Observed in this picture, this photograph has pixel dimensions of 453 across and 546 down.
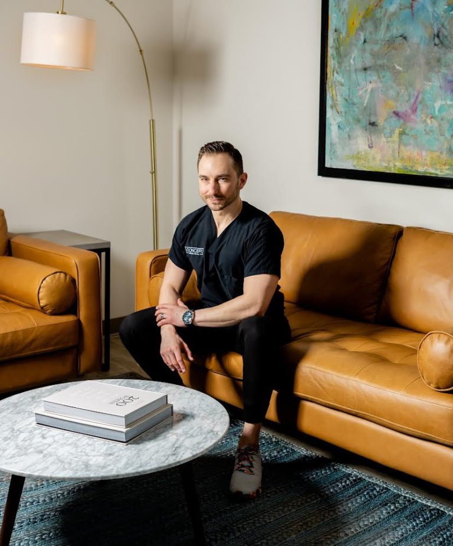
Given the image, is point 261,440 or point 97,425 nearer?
point 97,425

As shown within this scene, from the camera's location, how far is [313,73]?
3.42m

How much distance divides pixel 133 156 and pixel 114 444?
2.62m

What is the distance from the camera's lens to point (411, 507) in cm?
210

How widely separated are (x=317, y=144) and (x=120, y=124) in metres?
1.21

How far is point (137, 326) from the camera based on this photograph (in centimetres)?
257

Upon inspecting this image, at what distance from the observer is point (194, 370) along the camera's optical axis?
8.93ft

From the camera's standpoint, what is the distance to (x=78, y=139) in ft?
12.5

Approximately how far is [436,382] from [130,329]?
1.13m

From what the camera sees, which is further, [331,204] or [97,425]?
[331,204]

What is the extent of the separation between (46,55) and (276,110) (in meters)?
1.20

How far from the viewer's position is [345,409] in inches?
87.1

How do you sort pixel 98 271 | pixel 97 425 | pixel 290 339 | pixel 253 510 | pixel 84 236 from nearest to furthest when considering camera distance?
pixel 97 425, pixel 253 510, pixel 290 339, pixel 98 271, pixel 84 236

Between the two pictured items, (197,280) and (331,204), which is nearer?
(197,280)

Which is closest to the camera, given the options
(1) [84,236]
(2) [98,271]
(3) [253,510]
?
(3) [253,510]

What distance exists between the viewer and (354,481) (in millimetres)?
2260

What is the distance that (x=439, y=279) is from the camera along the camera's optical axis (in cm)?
261

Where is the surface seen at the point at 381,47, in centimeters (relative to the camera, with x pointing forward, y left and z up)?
(305, -68, 100)

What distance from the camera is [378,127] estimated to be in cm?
312

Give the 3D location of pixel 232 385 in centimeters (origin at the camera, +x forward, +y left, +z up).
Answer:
(256, -2, -42)

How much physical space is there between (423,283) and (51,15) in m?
1.99

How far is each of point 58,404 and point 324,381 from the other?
2.91 feet

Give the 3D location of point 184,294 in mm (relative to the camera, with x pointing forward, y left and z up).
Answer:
(2932, 179, -93)
